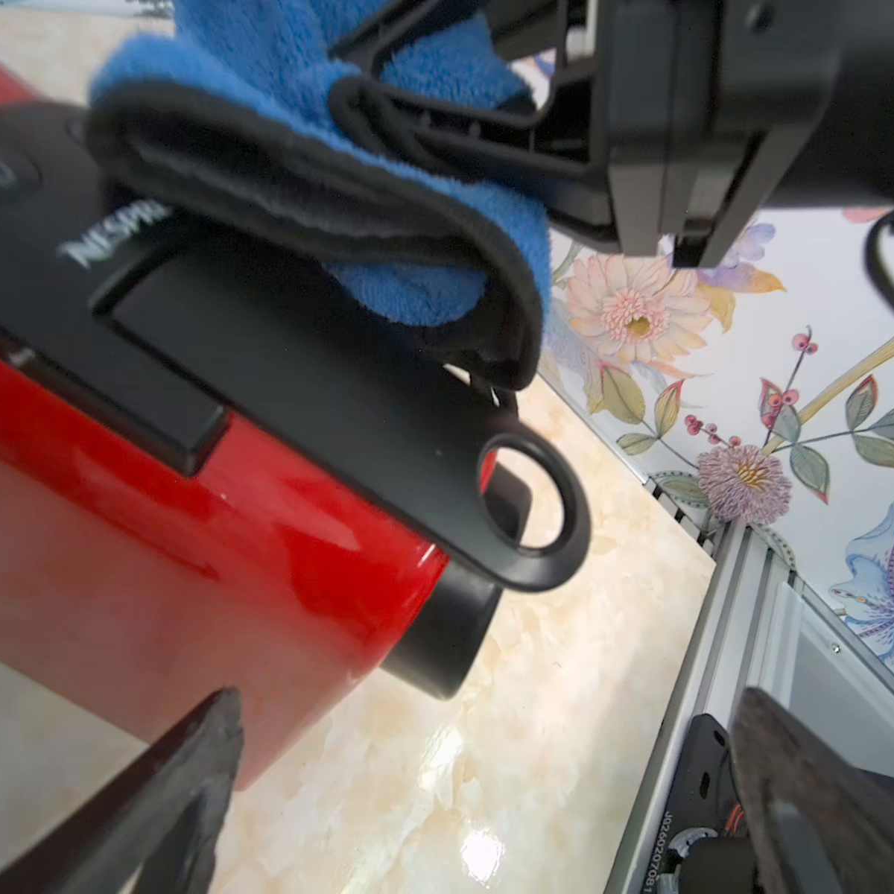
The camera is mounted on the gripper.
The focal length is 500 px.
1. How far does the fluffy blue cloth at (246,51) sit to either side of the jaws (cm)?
Probably 5.2 centimeters left.
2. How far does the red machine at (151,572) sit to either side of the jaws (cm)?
Probably 7.4 centimeters left.
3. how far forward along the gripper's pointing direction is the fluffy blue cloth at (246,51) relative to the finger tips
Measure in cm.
Around 6.6 centimeters forward.
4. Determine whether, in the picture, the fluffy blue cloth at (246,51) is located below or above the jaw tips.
The fluffy blue cloth at (246,51) appears above the jaw tips in the picture.
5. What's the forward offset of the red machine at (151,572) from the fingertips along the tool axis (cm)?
2.3 centimeters along the approach axis.
